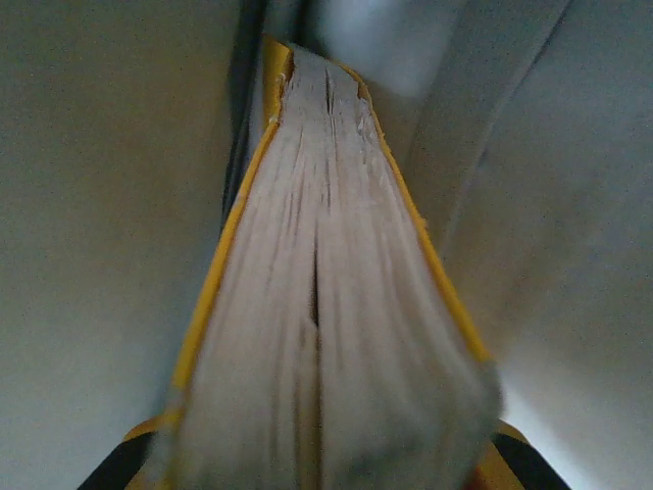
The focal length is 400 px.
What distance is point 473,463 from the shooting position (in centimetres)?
5.6

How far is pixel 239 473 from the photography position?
5.4 cm

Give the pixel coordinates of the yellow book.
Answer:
(316,255)

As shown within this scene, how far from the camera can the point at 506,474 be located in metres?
0.054
